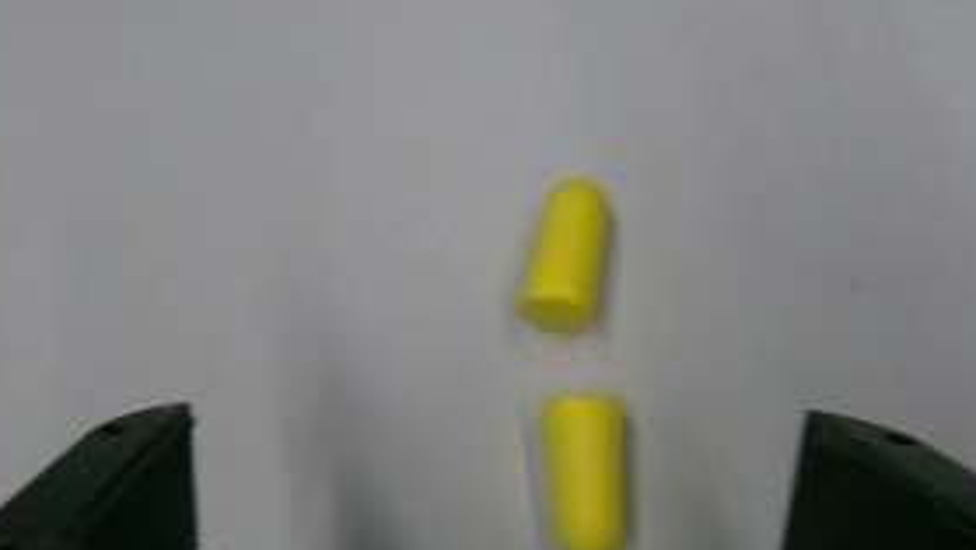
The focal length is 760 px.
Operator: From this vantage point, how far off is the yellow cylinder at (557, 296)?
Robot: Roughly 12cm.
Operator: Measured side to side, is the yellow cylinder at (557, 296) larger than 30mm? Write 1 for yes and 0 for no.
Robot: 0
